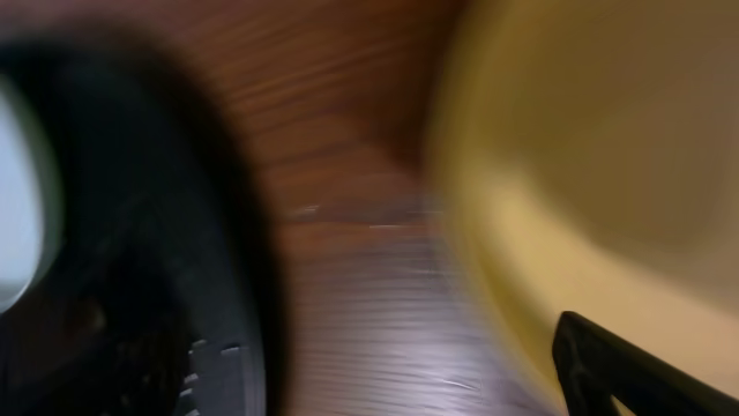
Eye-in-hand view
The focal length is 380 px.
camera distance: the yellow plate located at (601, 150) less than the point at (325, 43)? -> Yes
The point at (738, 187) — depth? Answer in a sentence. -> The depth of the point at (738, 187) is 11.2 cm.
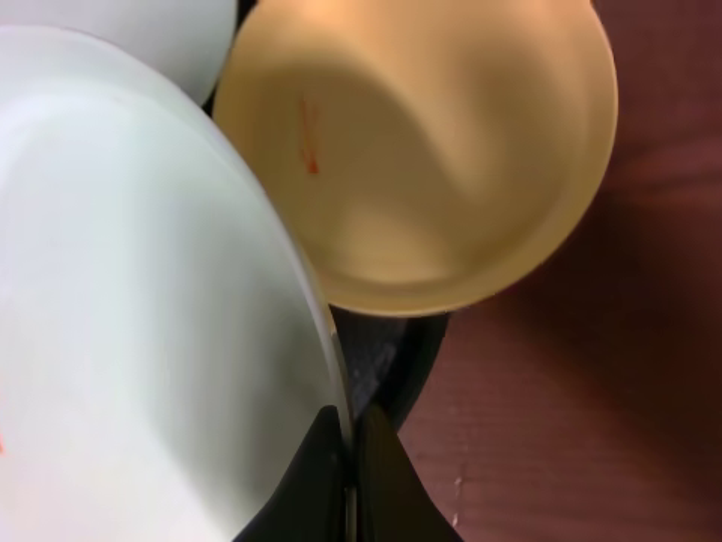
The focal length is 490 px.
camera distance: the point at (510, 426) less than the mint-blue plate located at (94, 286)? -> No
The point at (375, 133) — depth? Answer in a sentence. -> The depth of the point at (375, 133) is 24.9 cm.
